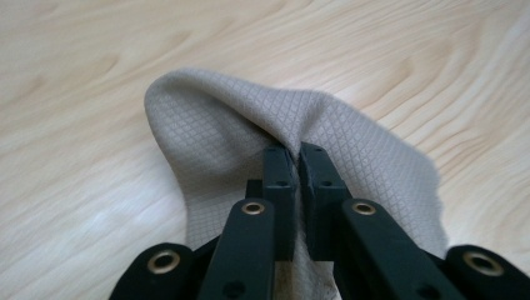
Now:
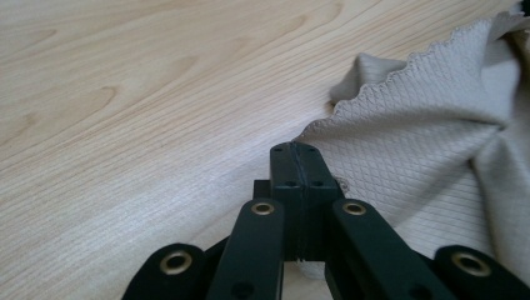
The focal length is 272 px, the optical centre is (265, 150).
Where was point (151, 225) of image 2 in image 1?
[154, 167]
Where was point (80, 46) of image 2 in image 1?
[80, 21]
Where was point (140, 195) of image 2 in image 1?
[143, 144]
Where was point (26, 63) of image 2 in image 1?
[30, 33]
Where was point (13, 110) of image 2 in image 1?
[20, 74]
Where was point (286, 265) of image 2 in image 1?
hidden
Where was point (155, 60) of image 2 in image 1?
[151, 34]
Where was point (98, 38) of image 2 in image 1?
[96, 14]
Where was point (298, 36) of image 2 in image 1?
[278, 18]
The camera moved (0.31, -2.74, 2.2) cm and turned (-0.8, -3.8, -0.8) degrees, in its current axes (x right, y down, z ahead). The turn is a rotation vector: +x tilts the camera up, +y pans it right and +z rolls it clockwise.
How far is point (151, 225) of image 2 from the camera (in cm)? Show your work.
Same point in image 1: (154, 167)
Lens distortion: small
Without the rotation = (154, 167) rotated by (0.8, 3.8, 0.8) degrees = (174, 161)
Parallax in y = 161 - 225 = -64 px
Pixels from centre = 161 - 150 = 11 px
Depth = (focal length × move down - pixels from centre × move ahead) / parallax = (272 × (-2.74) - 11 × 2.2) / (-64) = (-745.28 - 24.2) / (-64) = -769.48 / (-64) = 12.0 cm
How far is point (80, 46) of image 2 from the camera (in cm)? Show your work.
Same point in image 1: (80, 21)
Lens distortion: small
Without the rotation = (80, 21) rotated by (0.8, 3.8, 0.8) degrees = (106, 19)
Parallax in y = 19 - 46 = -27 px
Pixels from centre = 19 - 150 = -131 px
Depth = (focal length × move down - pixels from centre × move ahead) / parallax = (272 × (-2.74) - (-131) × 2.2) / (-27) = (-745.28 - (-288.2)) / (-27) = -457.08 / (-27) = 16.9 cm
